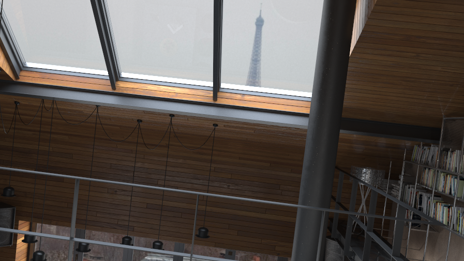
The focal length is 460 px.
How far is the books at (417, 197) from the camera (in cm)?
606.1
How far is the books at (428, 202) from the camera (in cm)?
562.2
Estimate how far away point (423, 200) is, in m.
5.768
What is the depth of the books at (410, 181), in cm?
643.5
